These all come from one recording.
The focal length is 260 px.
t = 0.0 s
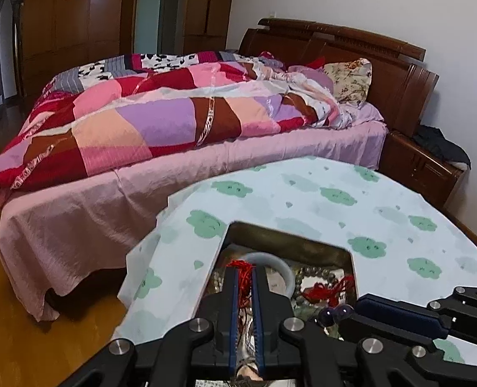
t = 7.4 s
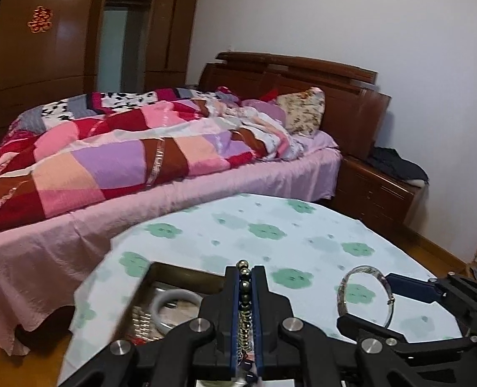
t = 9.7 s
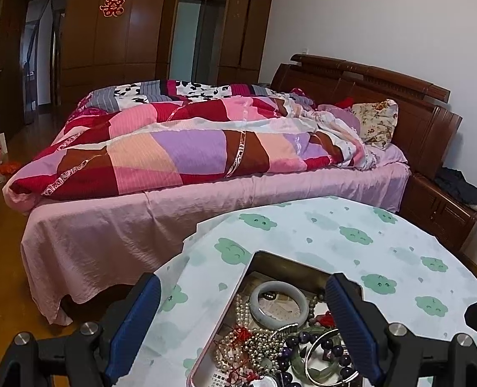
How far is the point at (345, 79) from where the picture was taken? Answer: 195.7 cm
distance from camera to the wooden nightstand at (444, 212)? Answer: 114.4 cm
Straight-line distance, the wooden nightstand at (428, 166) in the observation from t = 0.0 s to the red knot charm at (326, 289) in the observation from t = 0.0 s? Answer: 138.6 cm
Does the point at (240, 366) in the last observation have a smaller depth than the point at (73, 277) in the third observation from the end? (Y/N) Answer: Y
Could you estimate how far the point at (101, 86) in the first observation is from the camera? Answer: 87.7 cm
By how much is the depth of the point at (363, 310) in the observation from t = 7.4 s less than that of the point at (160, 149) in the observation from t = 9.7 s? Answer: 47.2 cm
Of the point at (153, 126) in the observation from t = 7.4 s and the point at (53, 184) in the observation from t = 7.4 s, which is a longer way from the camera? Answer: the point at (153, 126) in the observation from t = 7.4 s
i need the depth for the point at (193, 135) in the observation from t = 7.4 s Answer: 113.2 cm
